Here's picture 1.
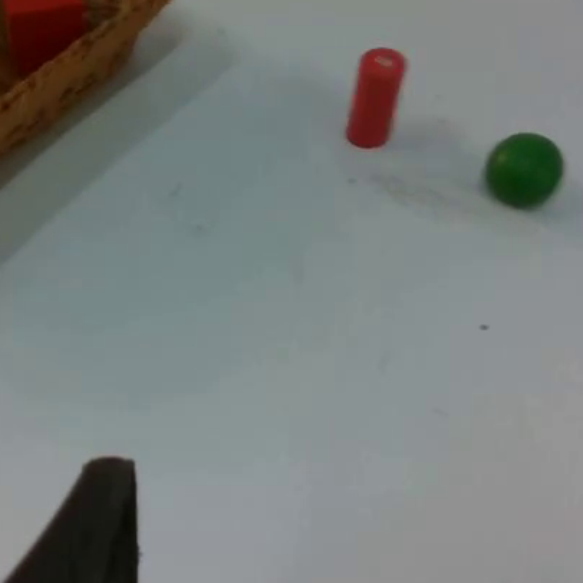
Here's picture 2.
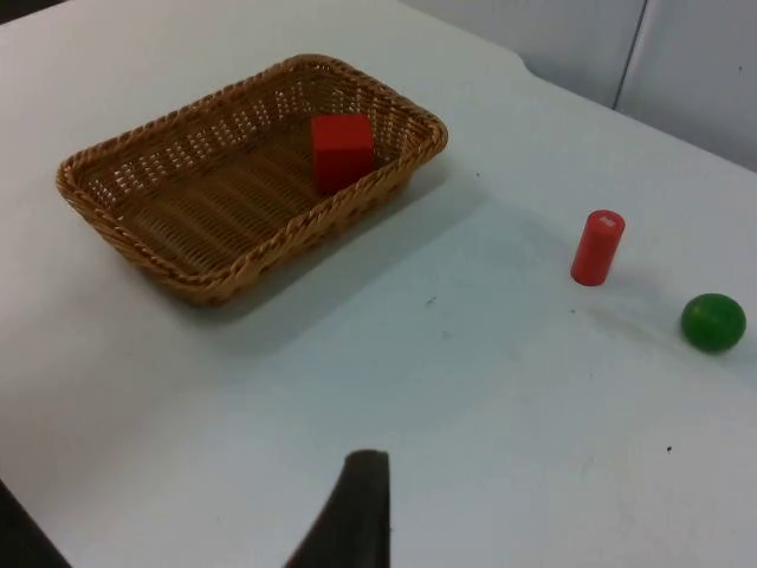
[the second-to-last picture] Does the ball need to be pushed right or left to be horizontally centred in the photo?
left
